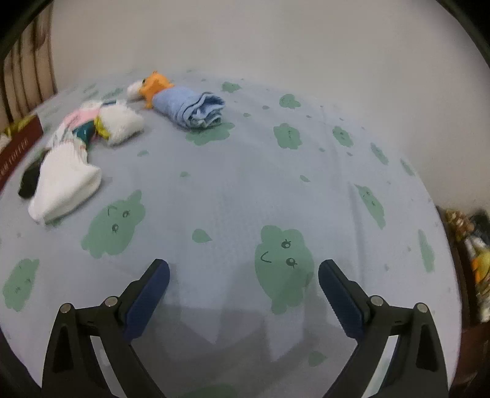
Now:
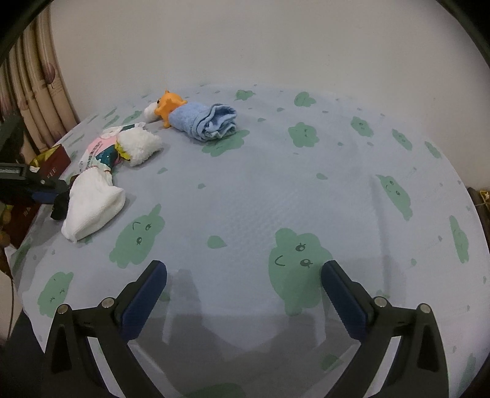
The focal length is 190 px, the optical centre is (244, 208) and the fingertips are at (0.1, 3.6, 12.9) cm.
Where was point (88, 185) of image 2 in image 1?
[61, 161]
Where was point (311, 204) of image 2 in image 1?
[294, 204]
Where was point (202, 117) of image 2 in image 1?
[190, 103]
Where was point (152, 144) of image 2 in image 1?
[134, 123]
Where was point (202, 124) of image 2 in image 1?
[190, 110]
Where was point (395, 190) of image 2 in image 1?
[371, 200]
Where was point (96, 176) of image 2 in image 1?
[72, 153]
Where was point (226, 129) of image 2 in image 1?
[212, 119]
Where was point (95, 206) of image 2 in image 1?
[68, 185]
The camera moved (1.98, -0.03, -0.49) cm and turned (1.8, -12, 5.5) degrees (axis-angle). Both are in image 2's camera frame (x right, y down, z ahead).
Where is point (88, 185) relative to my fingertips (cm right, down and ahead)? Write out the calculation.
Match in image 1: (61, 161)
Lens distortion: too large to triangulate
Depth ≈ 15.4 cm
Right of the camera ≈ -17.1 cm
Down from the camera ≈ -2.5 cm
Offset = (right, down, depth) − fingertips = (-17.1, -2.5, 15.4) − (0.1, 3.6, 12.9) = (-17.2, -6.1, 2.5) cm
If I closed now, would that point be between the fingertips? no
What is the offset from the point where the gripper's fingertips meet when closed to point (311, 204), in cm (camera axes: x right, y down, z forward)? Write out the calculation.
Match in image 1: (294, 204)
Lens distortion: small
With the camera's turn undone = (294, 204) rotated by (-1.8, 12, -5.5) degrees = (339, 203)
Parallax in x = 339 − 311 = 28 px
Pixels from centre = 339 − 244 = 95 px
Depth = (focal length × move right − pixels from centre × move ahead) / parallax = (190 × 1.98 − 95 × (-0.49)) / 28 = (376.2 − (-46.55)) / 28 = 422.75 / 28 = 15.1 cm
Right of the camera ≈ 5.6 cm
Down from the camera ≈ -0.3 cm
Offset = (right, down, depth) − fingertips = (5.6, -0.3, 15.1) − (0.1, 3.6, 12.9) = (5.5, -3.9, 2.2) cm
If I closed now, would that point be between the fingertips? no
